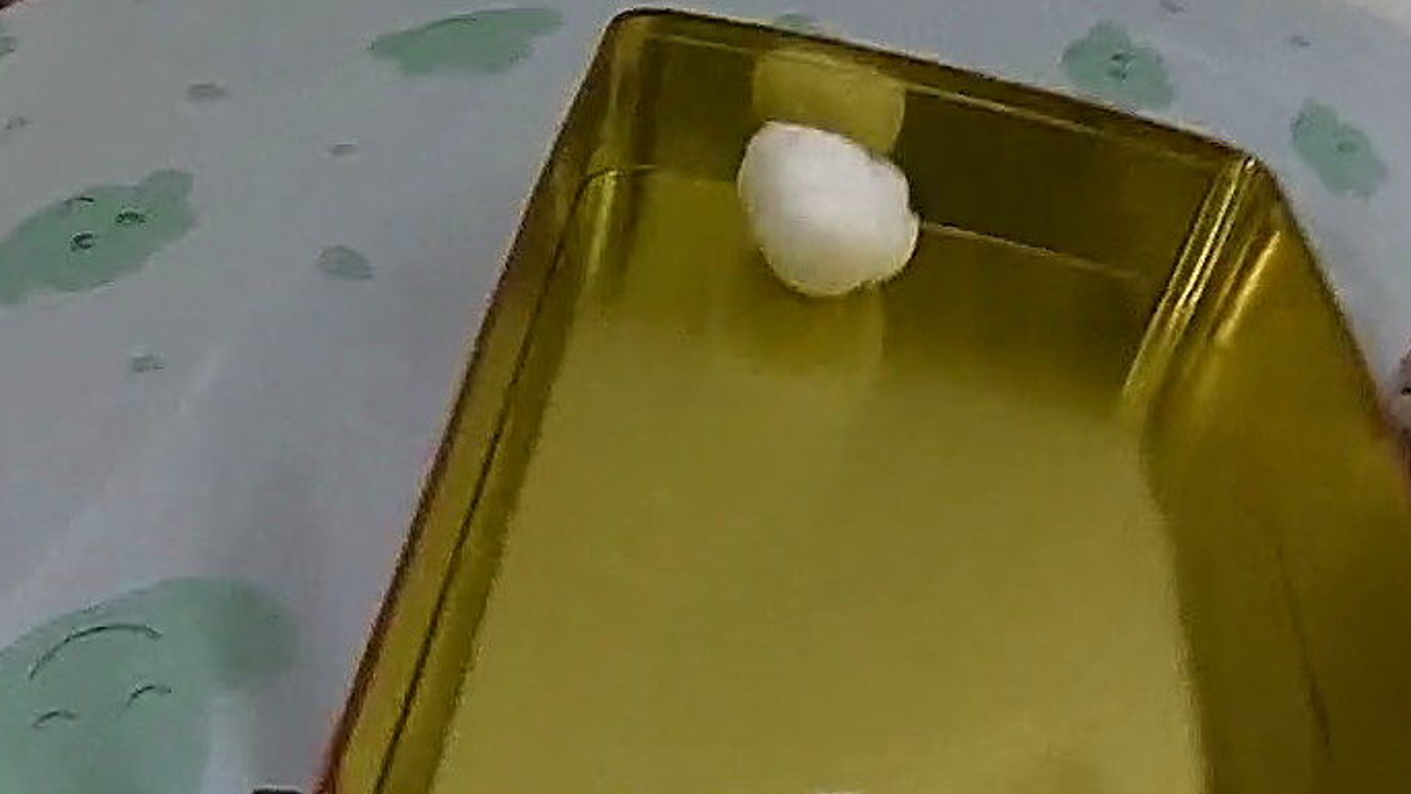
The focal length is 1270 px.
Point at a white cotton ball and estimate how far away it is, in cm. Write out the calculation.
Location: (834, 217)
Opposite edges: (801, 125), (856, 289)
Size in the image = sqrt((856 - 801)^2 + (289 - 125)^2) = 173 px
Real size: about 4.1 cm
Depth = focal length * real size / size in the image = 1270 * 4.1 / 173 = 30.1 cm
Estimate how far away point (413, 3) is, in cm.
43.0
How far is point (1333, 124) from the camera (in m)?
0.42
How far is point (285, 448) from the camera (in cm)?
26.1
